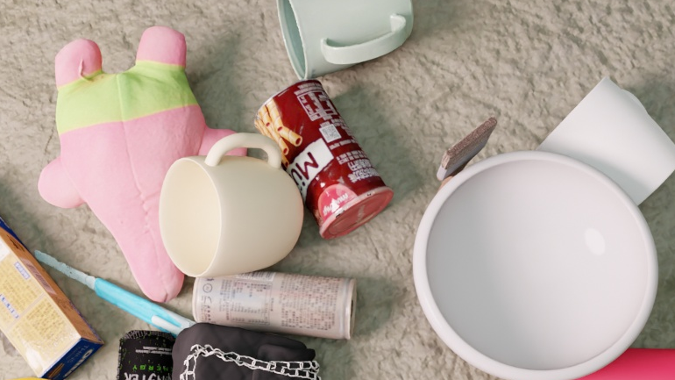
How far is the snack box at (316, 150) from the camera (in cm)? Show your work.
Edges: (279, 92), (362, 225)
Real span across the view: about 13.5 cm
Apparent span = sqrt((362 - 279)^2 + (225 - 92)^2) = 157 px
Focal length: about 800 px
Depth = focal length * real span / apparent span = 800 * 13.5 / 157 = 68.8 cm
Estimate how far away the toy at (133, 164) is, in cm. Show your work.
Edges: (155, 26), (155, 301)
Real span across the view: about 24.4 cm
Apparent span = 301 - 26 = 275 px
Depth = focal length * real span / apparent span = 800 * 24.4 / 275 = 71.0 cm
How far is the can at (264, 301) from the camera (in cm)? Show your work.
Edges: (192, 295), (354, 309)
Real span across the view: about 14.0 cm
Apparent span = sqrt((354 - 192)^2 + (309 - 295)^2) = 163 px
Depth = focal length * real span / apparent span = 800 * 14.0 / 163 = 68.7 cm
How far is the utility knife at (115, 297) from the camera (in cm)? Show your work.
Edges: (34, 254), (187, 328)
Real span across the view: about 15.6 cm
Apparent span = sqrt((187 - 34)^2 + (328 - 254)^2) = 170 px
Depth = focal length * real span / apparent span = 800 * 15.6 / 170 = 73.4 cm
